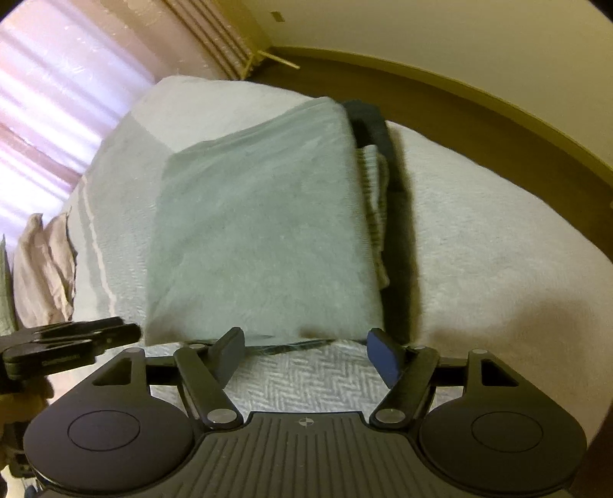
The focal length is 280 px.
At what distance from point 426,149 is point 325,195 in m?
0.16

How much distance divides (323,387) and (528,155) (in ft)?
3.74

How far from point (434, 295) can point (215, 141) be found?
31.7cm

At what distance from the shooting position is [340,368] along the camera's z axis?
24.9 centimetres

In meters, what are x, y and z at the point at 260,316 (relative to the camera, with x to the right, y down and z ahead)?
(-0.030, 0.046, 0.221)

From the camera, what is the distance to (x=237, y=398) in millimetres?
289

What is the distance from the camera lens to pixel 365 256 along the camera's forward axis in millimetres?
202

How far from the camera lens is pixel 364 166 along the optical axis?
23.6 centimetres

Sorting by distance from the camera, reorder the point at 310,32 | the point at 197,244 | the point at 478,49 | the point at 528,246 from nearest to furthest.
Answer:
1. the point at 528,246
2. the point at 197,244
3. the point at 478,49
4. the point at 310,32

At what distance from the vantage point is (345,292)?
7.73 inches

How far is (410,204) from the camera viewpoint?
27.2cm

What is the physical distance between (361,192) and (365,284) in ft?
0.26

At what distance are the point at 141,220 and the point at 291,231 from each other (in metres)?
0.41

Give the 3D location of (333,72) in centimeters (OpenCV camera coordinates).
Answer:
(19.6, -101.0, 129.1)

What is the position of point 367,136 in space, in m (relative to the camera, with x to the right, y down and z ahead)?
(0.074, -0.130, 0.276)

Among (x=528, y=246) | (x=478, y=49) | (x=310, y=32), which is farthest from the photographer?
(x=310, y=32)

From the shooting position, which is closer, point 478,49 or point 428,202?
point 428,202

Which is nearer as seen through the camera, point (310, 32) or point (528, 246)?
point (528, 246)

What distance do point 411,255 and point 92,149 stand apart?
171.3 centimetres

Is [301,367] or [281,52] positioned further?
[281,52]

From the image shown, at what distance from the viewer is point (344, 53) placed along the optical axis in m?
1.23

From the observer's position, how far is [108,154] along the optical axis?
0.76 meters

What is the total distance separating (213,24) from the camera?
1.19m
